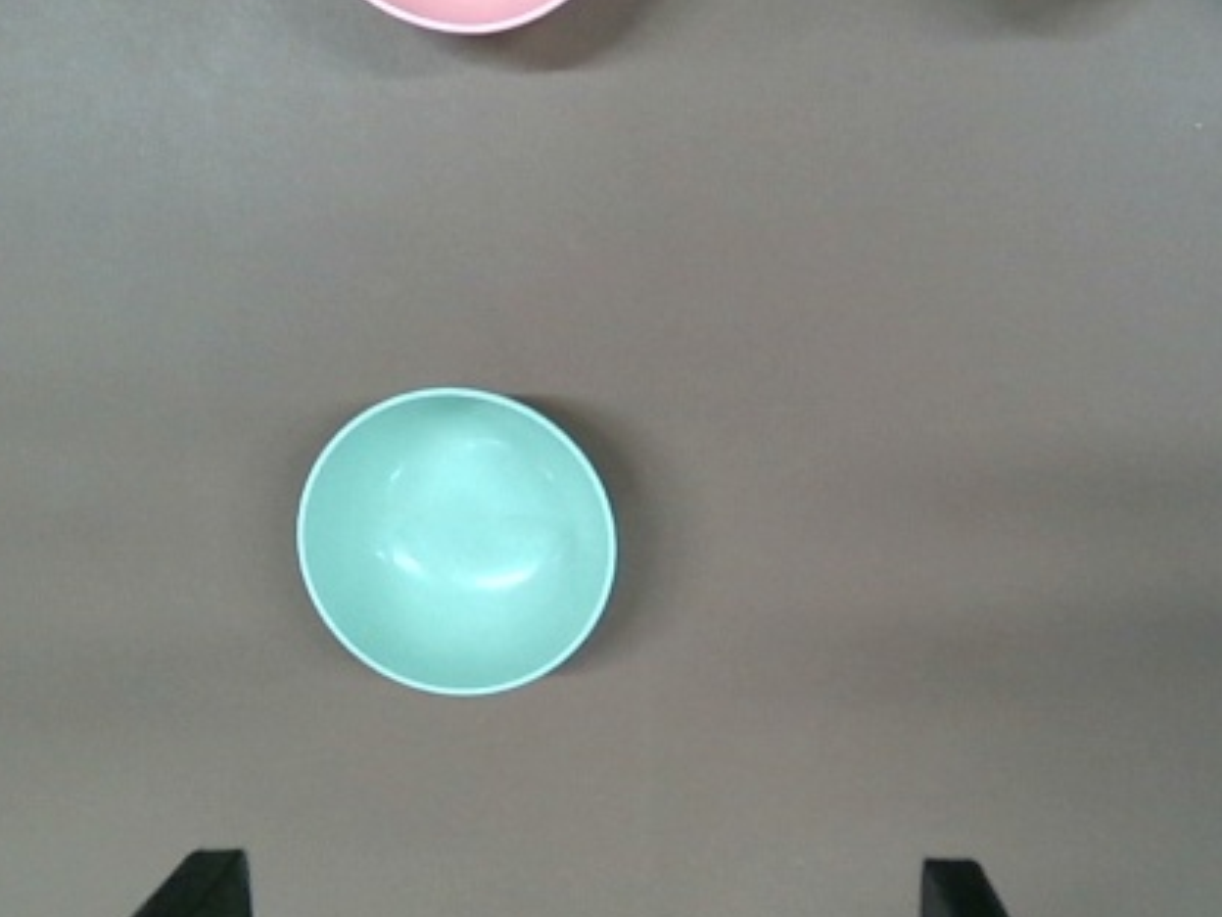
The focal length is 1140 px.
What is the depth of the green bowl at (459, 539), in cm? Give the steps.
Real size ≈ 13.7 cm
Edge pixels: (298, 542), (615, 542)
Apparent size = 615 - 298 = 317 px
Distance = focal length · real size / apparent size = 1140 · 13.7 / 317 = 49.3 cm
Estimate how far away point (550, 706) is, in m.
0.554
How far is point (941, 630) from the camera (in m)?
0.539
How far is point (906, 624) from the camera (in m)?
0.539
